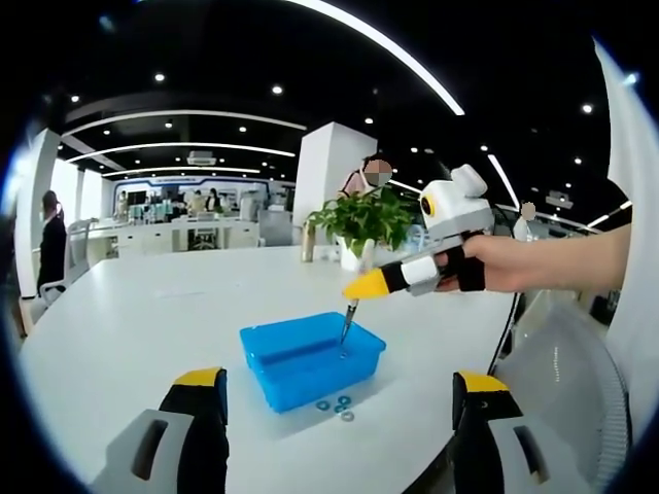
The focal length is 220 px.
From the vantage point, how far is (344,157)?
291.7 cm

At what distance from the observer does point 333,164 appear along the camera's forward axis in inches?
112.84

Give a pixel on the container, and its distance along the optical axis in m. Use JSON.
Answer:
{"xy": [309, 356], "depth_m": 0.309}

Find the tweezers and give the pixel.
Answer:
(349,320)

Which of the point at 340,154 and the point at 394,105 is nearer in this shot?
the point at 394,105

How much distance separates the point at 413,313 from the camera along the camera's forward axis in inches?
20.00

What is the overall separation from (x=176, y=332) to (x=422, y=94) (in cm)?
290.4

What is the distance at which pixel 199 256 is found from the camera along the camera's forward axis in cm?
81.1

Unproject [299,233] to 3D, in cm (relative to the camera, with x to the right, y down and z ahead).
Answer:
(-57.7, -45.7, 280.4)

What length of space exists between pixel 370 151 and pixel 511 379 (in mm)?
3497

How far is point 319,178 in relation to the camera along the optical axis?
2967mm

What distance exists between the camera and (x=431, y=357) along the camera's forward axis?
0.329m

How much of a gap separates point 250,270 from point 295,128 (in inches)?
136.00

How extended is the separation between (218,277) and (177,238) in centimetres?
254.7

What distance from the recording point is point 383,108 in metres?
2.292

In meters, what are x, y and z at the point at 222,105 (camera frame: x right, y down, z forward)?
(-1.773, -2.401, 2.167)

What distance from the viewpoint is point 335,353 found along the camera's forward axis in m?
0.326

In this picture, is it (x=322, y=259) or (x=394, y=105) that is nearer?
(x=322, y=259)

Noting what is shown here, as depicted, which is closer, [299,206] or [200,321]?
[200,321]
